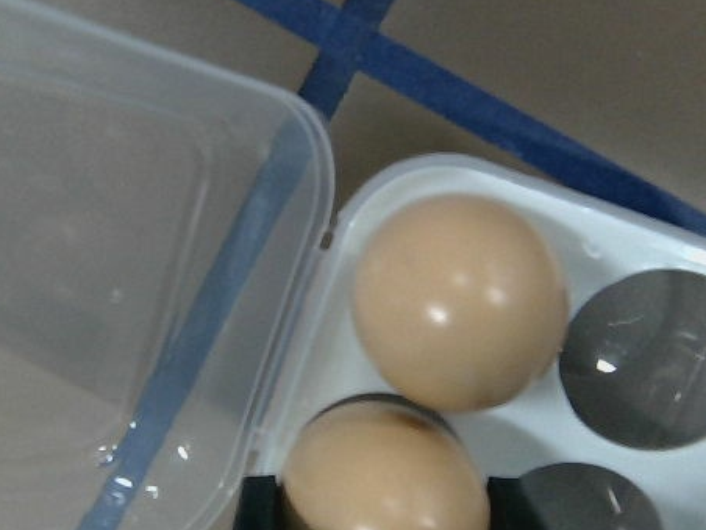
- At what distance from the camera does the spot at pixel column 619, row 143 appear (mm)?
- 178 mm
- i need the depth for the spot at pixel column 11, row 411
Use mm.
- 194 mm
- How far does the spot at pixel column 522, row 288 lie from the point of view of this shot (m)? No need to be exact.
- 0.13 m
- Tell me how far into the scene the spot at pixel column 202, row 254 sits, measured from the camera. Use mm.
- 184 mm
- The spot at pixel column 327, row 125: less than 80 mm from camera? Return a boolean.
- false
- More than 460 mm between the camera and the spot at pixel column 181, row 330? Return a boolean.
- false
